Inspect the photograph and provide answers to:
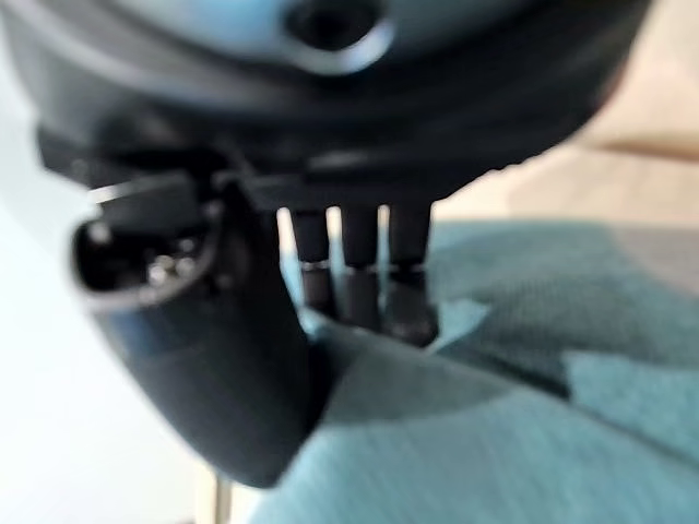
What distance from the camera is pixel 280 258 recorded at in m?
0.07

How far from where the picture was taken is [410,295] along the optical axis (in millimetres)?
121

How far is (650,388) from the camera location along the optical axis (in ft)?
0.29

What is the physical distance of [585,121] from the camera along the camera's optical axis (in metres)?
0.05

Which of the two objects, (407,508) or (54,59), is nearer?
(54,59)

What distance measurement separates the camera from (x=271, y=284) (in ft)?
0.21

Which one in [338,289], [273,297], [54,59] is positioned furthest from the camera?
[338,289]

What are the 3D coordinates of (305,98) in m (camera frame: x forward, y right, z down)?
(0.043, -0.006, -0.023)

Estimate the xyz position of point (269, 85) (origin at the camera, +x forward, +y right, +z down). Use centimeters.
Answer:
(4.2, -1.0, -2.4)

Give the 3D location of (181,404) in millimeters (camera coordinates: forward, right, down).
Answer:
(61, -31, 24)

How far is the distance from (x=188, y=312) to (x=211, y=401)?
0.02 meters

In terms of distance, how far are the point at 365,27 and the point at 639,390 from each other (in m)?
0.11

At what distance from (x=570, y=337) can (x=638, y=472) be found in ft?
0.12

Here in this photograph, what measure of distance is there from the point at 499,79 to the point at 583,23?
1.1 centimetres

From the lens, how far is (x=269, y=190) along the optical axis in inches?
2.42

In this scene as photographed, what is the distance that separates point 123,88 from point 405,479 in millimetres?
91

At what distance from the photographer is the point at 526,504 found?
0.243 ft

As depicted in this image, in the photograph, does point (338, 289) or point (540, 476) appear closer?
point (540, 476)

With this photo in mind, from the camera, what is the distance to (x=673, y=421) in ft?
0.27

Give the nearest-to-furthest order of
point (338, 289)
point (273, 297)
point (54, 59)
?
point (54, 59) < point (273, 297) < point (338, 289)

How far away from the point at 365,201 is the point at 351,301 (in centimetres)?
6.5

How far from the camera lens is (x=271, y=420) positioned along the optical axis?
0.235 feet

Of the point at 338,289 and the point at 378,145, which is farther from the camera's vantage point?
the point at 338,289
